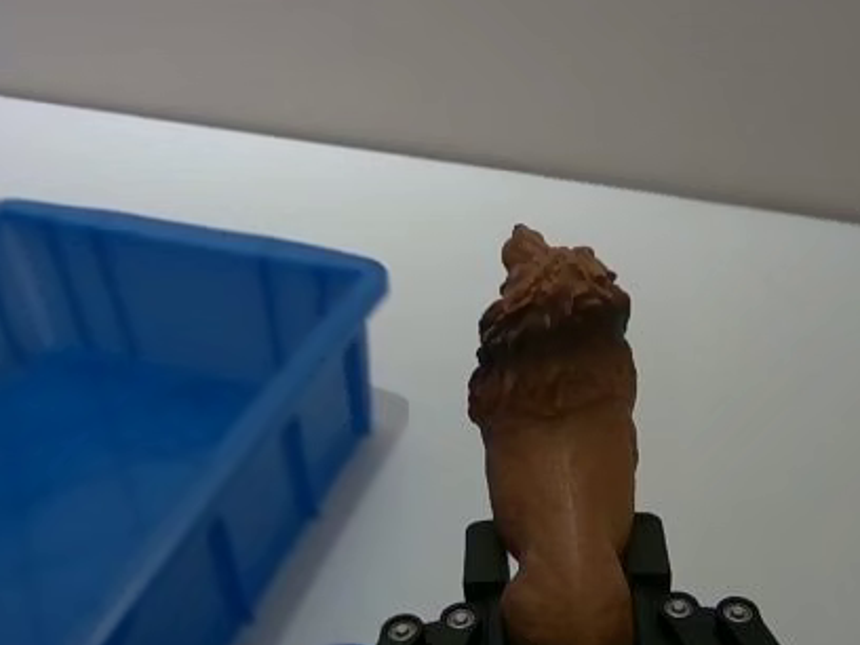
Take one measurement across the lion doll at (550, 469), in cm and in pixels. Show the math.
Real size ≈ 2.9 cm
Edges: (485, 471), (634, 467)
Size in pixels = √((634 − 485)² + (471 − 467)²) = 149 px
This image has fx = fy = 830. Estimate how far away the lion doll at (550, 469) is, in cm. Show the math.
Distance from the camera = focal length × real size / size in pixels = 830 × 2.9 / 149 = 16.2 cm
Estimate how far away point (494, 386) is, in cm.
16.3
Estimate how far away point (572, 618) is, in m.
0.15
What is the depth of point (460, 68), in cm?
53.0
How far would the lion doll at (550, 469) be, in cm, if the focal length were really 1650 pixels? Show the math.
Distance from the camera = focal length × real size / size in pixels = 1650 × 2.9 / 149 = 32.1 cm
